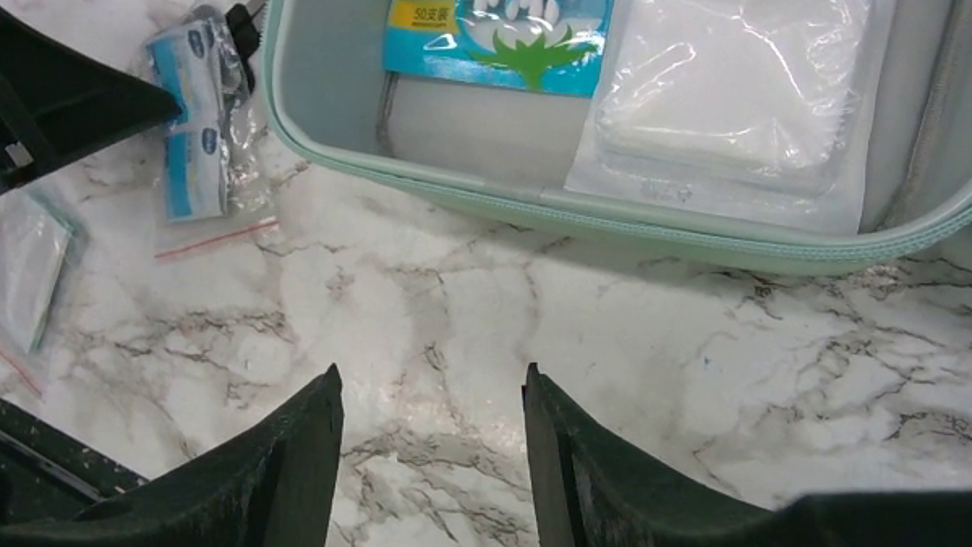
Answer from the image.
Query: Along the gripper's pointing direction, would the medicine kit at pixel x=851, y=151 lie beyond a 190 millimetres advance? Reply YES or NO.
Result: NO
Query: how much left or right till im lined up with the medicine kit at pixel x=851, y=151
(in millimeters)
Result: right by 136
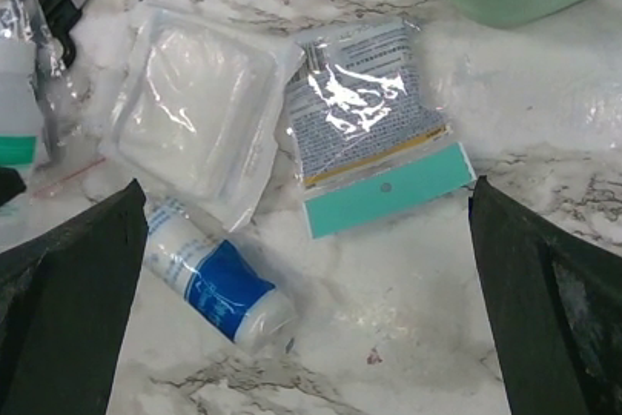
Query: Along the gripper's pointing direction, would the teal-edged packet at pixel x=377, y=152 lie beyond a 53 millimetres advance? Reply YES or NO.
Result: YES
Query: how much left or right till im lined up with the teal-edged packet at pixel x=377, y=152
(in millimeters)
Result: right by 27
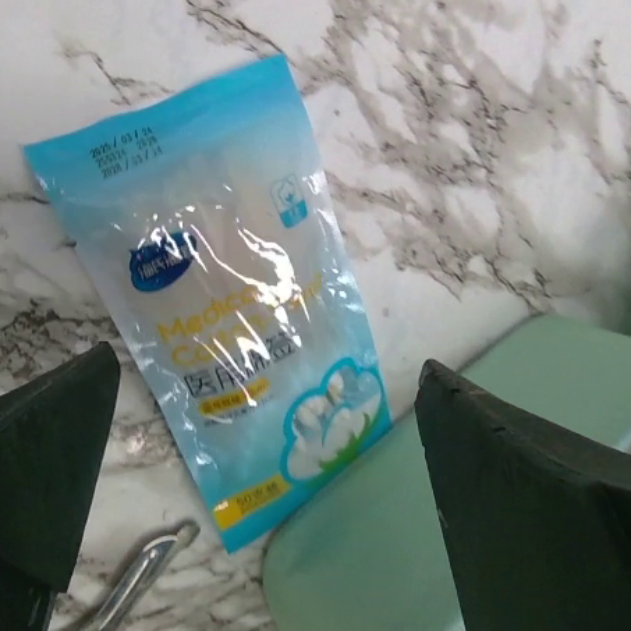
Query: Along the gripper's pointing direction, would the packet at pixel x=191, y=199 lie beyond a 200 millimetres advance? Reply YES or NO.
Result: NO
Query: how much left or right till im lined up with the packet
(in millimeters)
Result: left by 24
